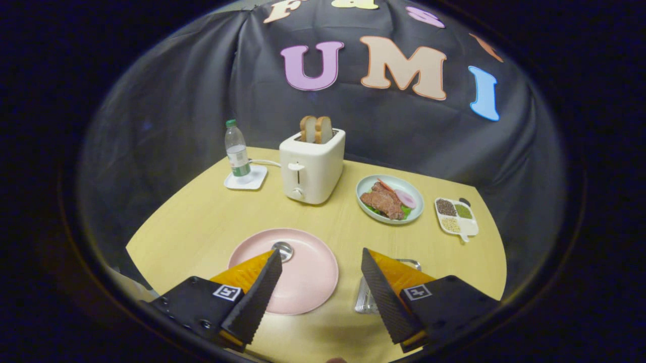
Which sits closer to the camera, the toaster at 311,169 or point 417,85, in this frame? toaster at 311,169
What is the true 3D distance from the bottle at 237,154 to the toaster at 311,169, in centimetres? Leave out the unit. 24.5
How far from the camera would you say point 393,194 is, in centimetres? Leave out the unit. 42.6
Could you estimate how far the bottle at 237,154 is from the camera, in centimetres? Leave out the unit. 42.5
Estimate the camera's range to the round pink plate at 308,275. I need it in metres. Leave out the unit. 0.261
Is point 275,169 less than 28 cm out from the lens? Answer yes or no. no
